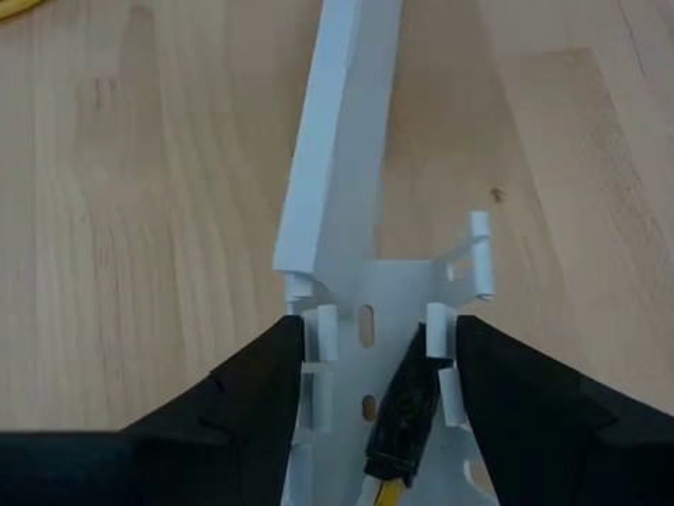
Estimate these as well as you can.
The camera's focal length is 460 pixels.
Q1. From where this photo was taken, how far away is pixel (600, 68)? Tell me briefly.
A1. About 7.0 inches.

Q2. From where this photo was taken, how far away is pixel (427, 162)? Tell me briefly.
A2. About 6.3 inches.

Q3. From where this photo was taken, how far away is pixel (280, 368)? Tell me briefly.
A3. About 3.1 inches.

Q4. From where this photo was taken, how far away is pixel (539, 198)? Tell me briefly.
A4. About 6.3 inches.

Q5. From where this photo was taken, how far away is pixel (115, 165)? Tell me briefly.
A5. About 6.0 inches.

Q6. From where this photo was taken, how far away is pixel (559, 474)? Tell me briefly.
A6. About 2.6 inches.

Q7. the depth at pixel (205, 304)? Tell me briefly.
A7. Maybe 5.6 inches.

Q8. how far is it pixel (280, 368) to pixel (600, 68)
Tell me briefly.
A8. It comes to 6.9 inches.

